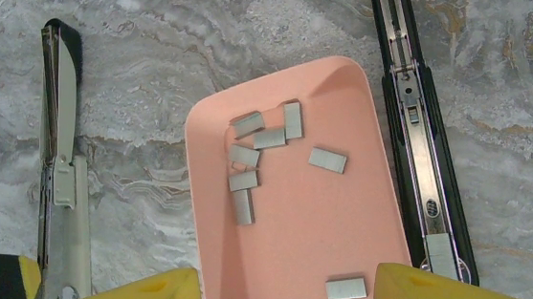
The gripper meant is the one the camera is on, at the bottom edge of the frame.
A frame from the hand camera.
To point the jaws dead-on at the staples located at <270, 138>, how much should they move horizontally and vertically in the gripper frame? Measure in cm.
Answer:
Left: 1.0 centimeters and down: 4.3 centimeters
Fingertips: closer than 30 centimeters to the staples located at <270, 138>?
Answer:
Yes
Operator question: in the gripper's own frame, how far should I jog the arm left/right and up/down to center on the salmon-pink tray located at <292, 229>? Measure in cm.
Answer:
Right: 0.6 centimeters and down: 9.7 centimeters
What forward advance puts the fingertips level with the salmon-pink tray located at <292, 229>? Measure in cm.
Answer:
About 14.6 centimeters
